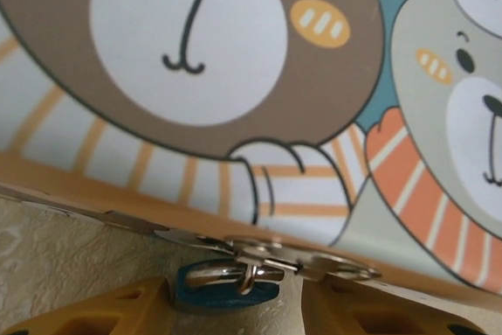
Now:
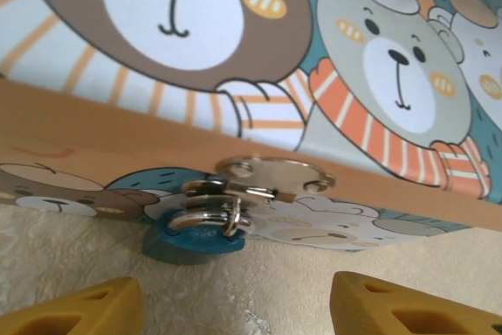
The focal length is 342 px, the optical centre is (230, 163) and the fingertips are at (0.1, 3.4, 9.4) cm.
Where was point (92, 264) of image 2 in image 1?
[95, 276]
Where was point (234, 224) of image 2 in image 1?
[250, 279]
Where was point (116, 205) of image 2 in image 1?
[124, 223]
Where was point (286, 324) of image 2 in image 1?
out of view
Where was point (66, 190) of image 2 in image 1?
[68, 206]
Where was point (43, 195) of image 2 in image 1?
[46, 204]
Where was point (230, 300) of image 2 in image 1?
[238, 334]
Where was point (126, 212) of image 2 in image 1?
[134, 229]
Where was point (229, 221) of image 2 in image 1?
[244, 276]
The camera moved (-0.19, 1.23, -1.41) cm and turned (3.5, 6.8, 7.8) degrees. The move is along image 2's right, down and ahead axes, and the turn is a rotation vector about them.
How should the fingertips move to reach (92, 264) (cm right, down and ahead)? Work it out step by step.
In image 1: (95, 276)
Lens distortion: small
Without the rotation = (95, 276) rotated by (-3.5, -6.8, -7.8) degrees = (61, 328)
Disparity in y = 328 - 264 = 64 px
Pixels from centre = 328 - 163 = 165 px
Depth = (focal length * move down - pixels from centre * move ahead) / disparity = (342 * 1.23 - 165 * (-1.41)) / 64 = (420.66 - (-232.65)) / 64 = 653.31 / 64 = 10.2 cm
Right of the camera = (x - centre x) * depth / focal length = (92 - 230) * 10.2 / 342 = -4.1 cm
Down from the camera = (y - centre y) * depth / focal length = (264 - 163) * 10.2 / 342 = 3.0 cm
Offset = (right, down, depth) - fingertips = (-4.1, 3.0, 10.2) - (0.1, 3.4, 9.4) = (-4.2, -0.4, 0.8) cm
Between the fingers? maybe
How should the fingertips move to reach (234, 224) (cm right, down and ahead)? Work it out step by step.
In image 1: (250, 279)
Lens distortion: small
Without the rotation = (250, 279) rotated by (-3.5, -6.8, -7.8) degrees = (227, 301)
Disparity in y = 301 - 224 = 77 px
Pixels from centre = 301 - 163 = 138 px
Depth = (focal length * move down - pixels from centre * move ahead) / disparity = (342 * 1.23 - 138 * (-1.41)) / 77 = (420.66 - (-194.58)) / 77 = 615.24 / 77 = 8.0 cm
Right of the camera = (x - centre x) * depth / focal length = (234 - 230) * 8.0 / 342 = 0.1 cm
Down from the camera = (y - centre y) * depth / focal length = (224 - 163) * 8.0 / 342 = 1.4 cm
Offset = (right, down, depth) - fingertips = (0.1, 1.4, 8.0) - (0.1, 3.4, 9.4) = (0.0, -2.0, -1.4) cm
Between the fingers? no
